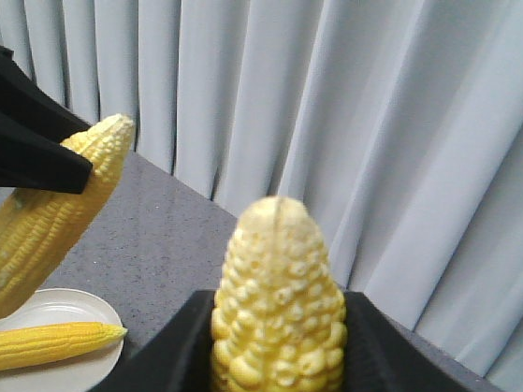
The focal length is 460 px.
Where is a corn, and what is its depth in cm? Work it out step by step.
Pixel: (279, 332)
Edges: (211, 323), (342, 323)
Apparent span = 342 - 211 = 131 px
Real span ~ 3.0 cm
Depth = focal length * real span / apparent span = 460 * 3.0 / 131 = 10.5 cm
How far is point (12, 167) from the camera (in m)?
0.258
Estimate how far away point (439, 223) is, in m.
0.659
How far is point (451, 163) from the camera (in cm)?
61.7
